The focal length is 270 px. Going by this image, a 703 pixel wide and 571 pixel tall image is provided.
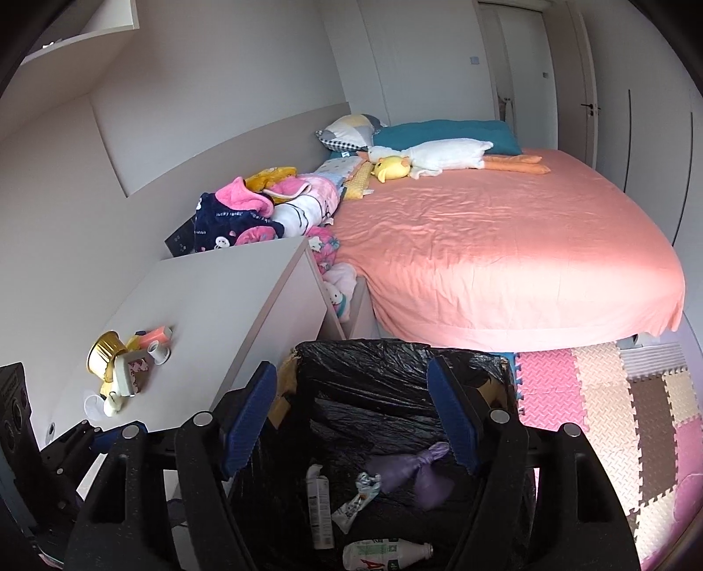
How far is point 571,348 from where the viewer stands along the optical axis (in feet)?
2.849

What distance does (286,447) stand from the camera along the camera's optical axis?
36.4cm

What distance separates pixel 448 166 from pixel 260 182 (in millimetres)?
1061

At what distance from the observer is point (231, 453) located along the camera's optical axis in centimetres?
6.5

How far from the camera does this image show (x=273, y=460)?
323 millimetres

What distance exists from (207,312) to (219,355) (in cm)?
10.7

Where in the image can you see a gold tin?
(103, 356)

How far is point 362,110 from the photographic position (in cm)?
234.5

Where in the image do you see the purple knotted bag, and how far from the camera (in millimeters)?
[432,489], 345 millimeters

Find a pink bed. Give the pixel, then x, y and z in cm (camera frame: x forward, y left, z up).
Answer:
(492, 246), at (78.9, -46.0, 16.1)

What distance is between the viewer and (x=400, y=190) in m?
1.247

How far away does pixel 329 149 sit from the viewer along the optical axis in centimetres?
181.4

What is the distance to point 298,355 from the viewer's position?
399 mm

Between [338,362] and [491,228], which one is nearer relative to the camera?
[338,362]

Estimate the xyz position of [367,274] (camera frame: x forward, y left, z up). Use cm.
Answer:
(87.5, -4.7, 6.8)

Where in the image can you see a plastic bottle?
(387, 551)

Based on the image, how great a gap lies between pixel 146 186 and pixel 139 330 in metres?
0.442

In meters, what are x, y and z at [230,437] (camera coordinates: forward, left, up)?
(0.068, 0.037, -0.043)

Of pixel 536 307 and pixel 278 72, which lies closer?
pixel 536 307

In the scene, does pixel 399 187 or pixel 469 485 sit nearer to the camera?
pixel 469 485

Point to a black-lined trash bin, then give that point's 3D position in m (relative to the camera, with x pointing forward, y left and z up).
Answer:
[387, 365], at (0.373, -0.049, -0.099)

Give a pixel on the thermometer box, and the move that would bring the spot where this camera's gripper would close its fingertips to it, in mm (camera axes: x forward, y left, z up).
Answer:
(320,510), offset (218, 56, -328)

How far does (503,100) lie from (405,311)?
3786mm
